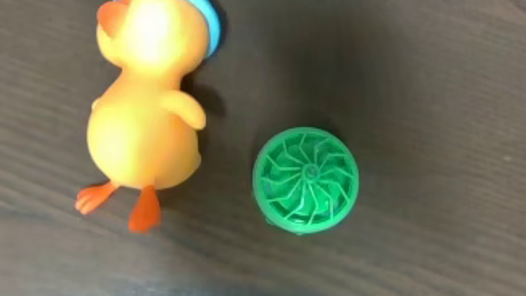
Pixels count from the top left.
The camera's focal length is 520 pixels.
Operator: The duck at (158, 24) is where the green toy at (306, 168) has to end up. Which way does it move, left or right?
A: right B: left
Robot: B
Operator: Check this for me: is the green toy at (306, 168) narrower than 0.91in?
A: Yes B: No
Robot: B
